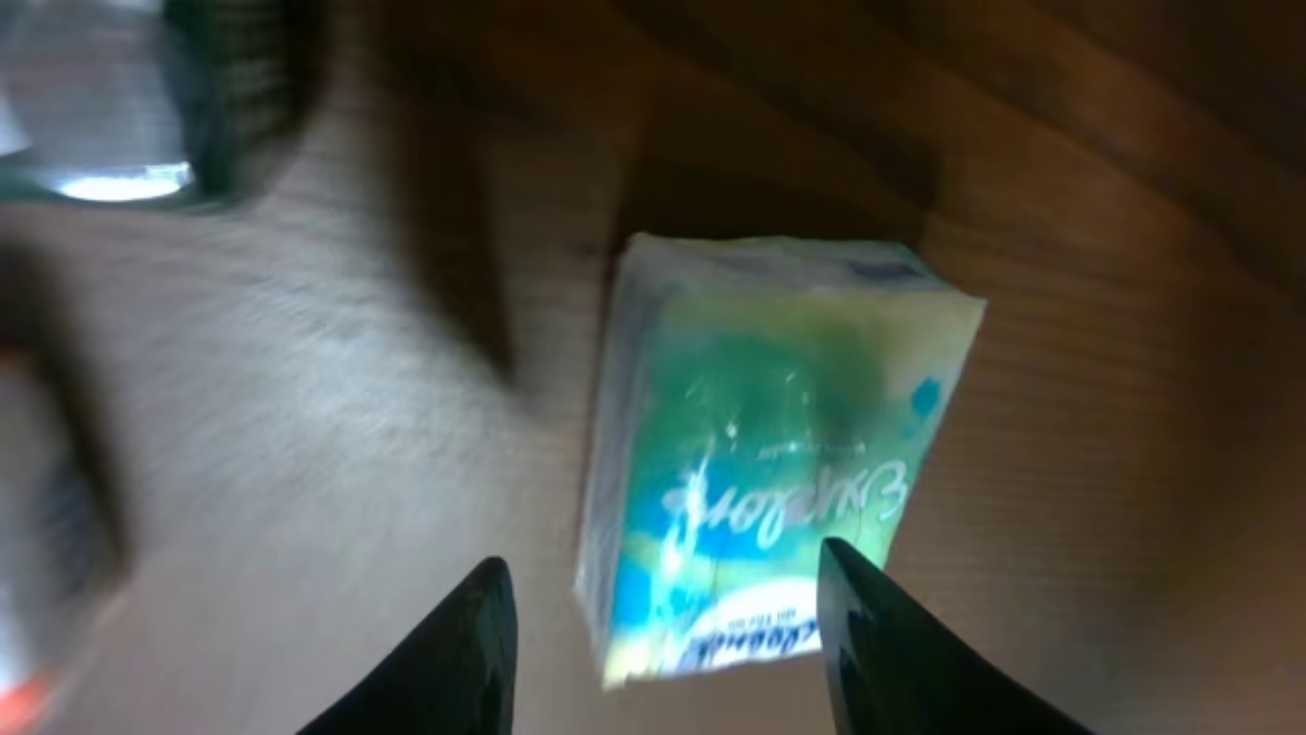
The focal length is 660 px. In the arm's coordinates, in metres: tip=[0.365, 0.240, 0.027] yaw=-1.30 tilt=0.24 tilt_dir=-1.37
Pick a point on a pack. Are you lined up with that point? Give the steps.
Pack: at (766, 493)
Where the gripper would land: (645, 607)
Gap right in the image ≈ 0.017 m
Gap up in the image ≈ 0.017 m
Image right, in the arm's axes = (cos(yaw), sin(yaw)) = (cos(-1.30), sin(-1.30)) = (0.267, -0.964)
Image up, in the arm's axes = (-sin(yaw), cos(yaw)) = (0.964, 0.267)
Move = gap right * image right + gap up * image up = 0.017 * (0.267, -0.964) + 0.017 * (0.964, 0.267) = (0.021, -0.012) m
Target = tip + move = (0.365, 0.240) + (0.021, -0.012) = (0.386, 0.228) m
Distance to move = sqrt(0.021^2 + (-0.012)^2) = 0.024 m
Lined up (within 0.02 m)? 0.024 >= 0.02, so no
